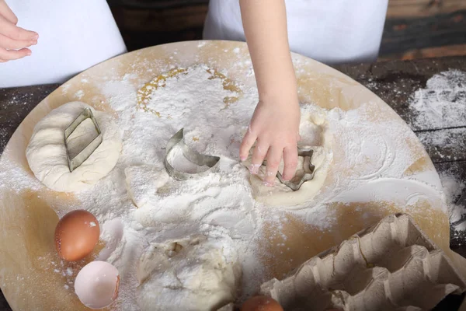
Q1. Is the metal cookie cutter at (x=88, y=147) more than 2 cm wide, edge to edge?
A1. Yes

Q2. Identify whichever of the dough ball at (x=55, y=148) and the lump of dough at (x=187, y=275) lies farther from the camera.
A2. the dough ball

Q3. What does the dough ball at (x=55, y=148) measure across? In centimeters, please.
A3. roughly 11.1 cm

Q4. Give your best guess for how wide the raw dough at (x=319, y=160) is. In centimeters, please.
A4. I'd estimate 11.3 cm.

